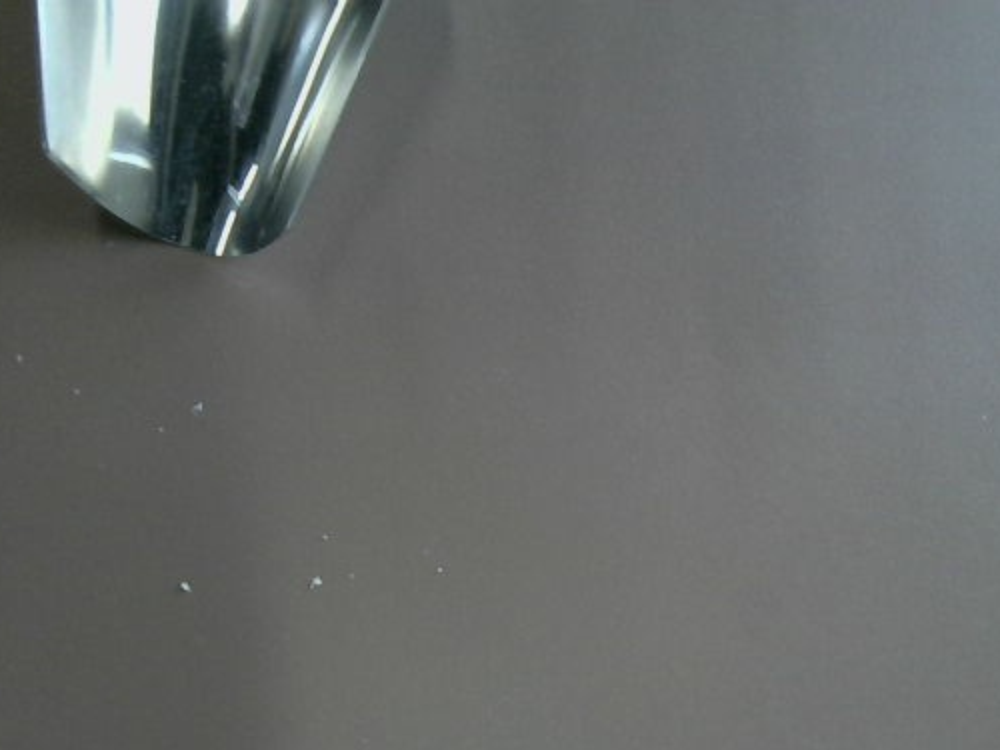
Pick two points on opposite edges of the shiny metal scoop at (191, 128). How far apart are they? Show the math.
Physical size ≈ 7.6 cm
Endpoints: (45, 128), (333, 128)
Size in the image = 333 − 45 = 288 px
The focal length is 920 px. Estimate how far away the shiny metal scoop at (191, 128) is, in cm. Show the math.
Distance from the camera = focal length × physical size / size in the image = 920 × 7.6 / 288 = 24.3 cm
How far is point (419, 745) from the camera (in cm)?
29.9
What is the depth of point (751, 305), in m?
0.297
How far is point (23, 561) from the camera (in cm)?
28.2
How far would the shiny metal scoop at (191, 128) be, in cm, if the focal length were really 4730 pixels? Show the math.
Distance from the camera = focal length × physical size / size in the image = 4730 × 7.6 / 288 = 124.8 cm
